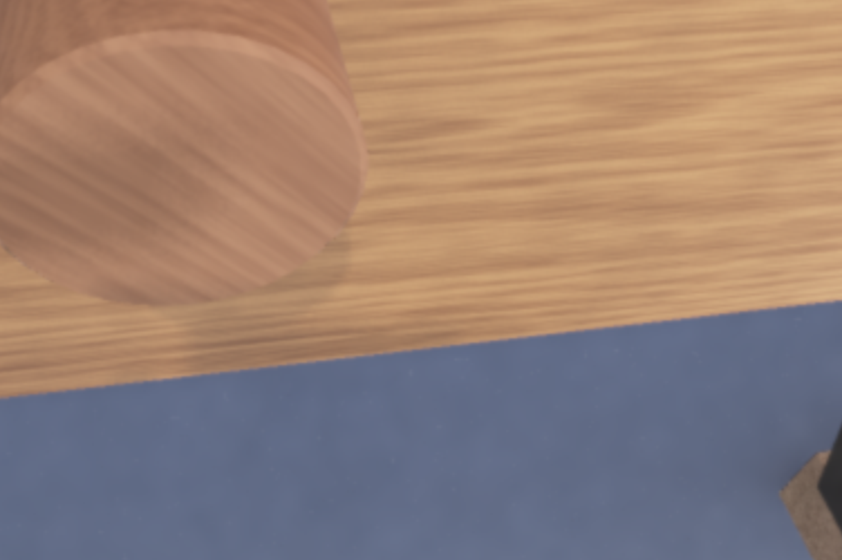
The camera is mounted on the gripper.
Along the tool's pointing axis, how far past the tip is the cylinder?
38 millimetres
Please estimate the fingertips' distance from pixel <339, 3>.
116 millimetres
Must the jaws be moved left so they line up with the cylinder?
Yes
